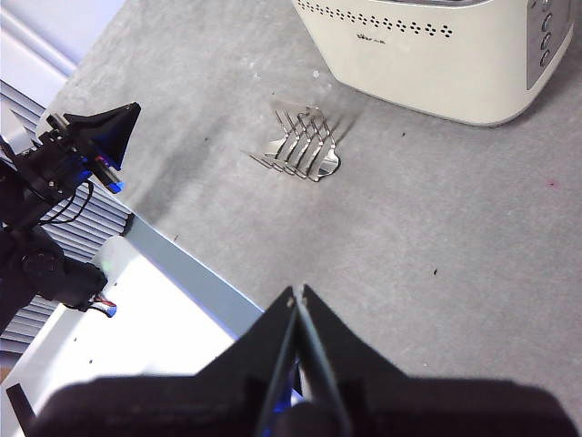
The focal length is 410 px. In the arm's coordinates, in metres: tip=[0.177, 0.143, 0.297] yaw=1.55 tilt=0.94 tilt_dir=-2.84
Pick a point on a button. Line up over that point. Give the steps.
Button: pixel (548, 18)
Spot straight below the gripper: (428, 400)
Error right in the picture: about 0.145 m
Error up in the picture: about 0.262 m
Picture right, in the arm's axes = (cos(yaw), sin(yaw)) = (cos(1.55), sin(1.55)) = (0.021, 1.000)
Picture up, in the arm's axes = (-sin(yaw), cos(yaw)) = (-1.000, 0.021)
Move = error right * picture right + error up * picture up = 0.145 * (0.021, 1.000) + 0.262 * (-1.000, 0.021) = (-0.259, 0.151) m
Goal = tip + move = (0.177, 0.143) + (-0.259, 0.151) = (-0.082, 0.294) m
Length of the move = sqrt((-0.259)^2 + 0.151^2) = 0.300 m
Lined up already (within 0.02 m)? 0.300 >= 0.02, so no
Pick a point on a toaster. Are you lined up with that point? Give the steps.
Toaster: pixel (466, 61)
Spot straight below the gripper: (428, 400)
Error right in the picture: about 0.080 m
Error up in the picture: about 0.244 m
Picture right, in the arm's axes = (cos(yaw), sin(yaw)) = (cos(1.55), sin(1.55)) = (0.021, 1.000)
Picture up, in the arm's axes = (-sin(yaw), cos(yaw)) = (-1.000, 0.021)
Move = error right * picture right + error up * picture up = 0.080 * (0.021, 1.000) + 0.244 * (-1.000, 0.021) = (-0.242, 0.085) m
Goal = tip + move = (0.177, 0.143) + (-0.242, 0.085) = (-0.065, 0.228) m
Length of the move = sqrt((-0.242)^2 + 0.085^2) = 0.256 m
Lined up (within 0.02 m)? 0.256 >= 0.02, so no
